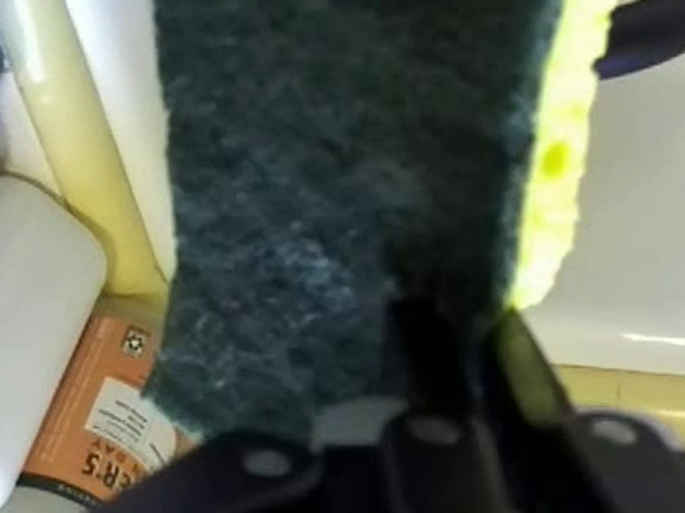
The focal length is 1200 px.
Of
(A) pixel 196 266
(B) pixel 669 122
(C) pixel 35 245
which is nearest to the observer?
(A) pixel 196 266

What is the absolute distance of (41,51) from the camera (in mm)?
428

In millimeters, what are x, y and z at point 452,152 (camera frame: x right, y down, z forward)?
(13, -13, 149)

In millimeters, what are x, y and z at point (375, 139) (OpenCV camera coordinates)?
(4, -15, 153)

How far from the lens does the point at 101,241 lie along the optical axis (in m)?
0.49

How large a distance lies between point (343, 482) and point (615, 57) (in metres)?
0.21

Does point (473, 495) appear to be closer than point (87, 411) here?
Yes

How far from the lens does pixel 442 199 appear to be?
153 mm

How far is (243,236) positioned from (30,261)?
0.29 meters

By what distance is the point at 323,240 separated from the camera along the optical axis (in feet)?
0.54

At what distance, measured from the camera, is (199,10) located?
0.509ft

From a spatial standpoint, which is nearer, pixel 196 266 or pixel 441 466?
pixel 441 466

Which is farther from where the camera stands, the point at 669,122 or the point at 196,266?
the point at 669,122

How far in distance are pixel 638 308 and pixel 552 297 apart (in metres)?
0.03

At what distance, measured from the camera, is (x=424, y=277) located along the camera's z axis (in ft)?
0.53

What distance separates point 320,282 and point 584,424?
4.7cm

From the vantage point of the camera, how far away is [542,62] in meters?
0.14

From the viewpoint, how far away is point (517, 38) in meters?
0.14

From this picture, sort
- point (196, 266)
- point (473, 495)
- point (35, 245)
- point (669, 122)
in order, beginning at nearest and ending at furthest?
point (473, 495) → point (196, 266) → point (35, 245) → point (669, 122)

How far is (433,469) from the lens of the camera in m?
0.12

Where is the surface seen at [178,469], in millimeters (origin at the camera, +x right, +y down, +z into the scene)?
(-16, 21, 118)
